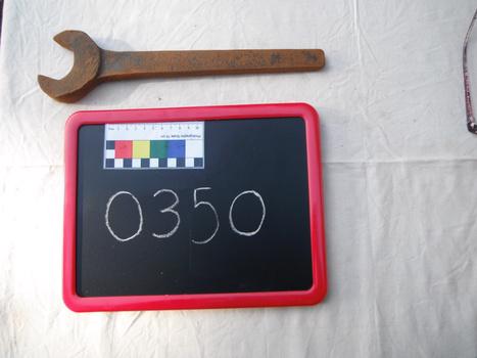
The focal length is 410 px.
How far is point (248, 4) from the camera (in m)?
0.515
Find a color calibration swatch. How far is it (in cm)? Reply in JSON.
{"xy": [154, 145], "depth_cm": 47.4}
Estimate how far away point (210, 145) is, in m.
0.474
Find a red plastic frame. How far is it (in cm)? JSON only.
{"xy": [200, 298], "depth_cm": 45.5}
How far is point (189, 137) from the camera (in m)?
0.476
